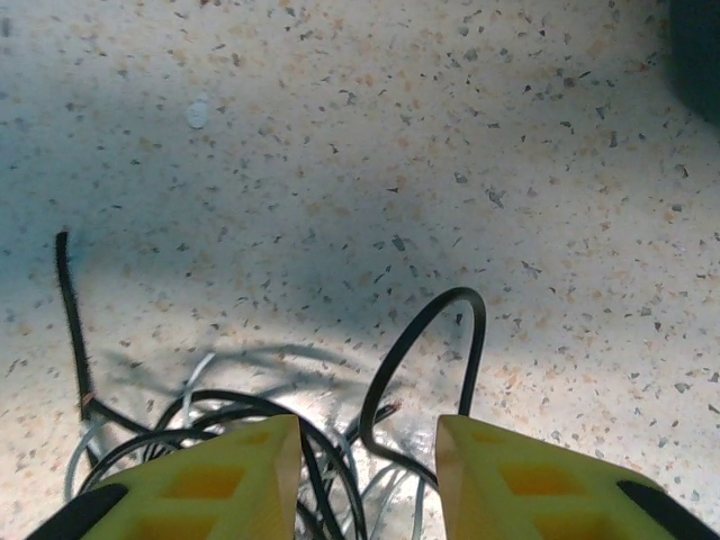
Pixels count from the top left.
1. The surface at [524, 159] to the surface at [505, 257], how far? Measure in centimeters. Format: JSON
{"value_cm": 2.9}
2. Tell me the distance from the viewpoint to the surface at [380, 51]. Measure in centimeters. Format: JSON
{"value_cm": 12.7}
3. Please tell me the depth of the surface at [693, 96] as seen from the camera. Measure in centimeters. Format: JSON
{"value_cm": 12.4}
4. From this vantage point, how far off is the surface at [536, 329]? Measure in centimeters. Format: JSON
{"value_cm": 13.4}
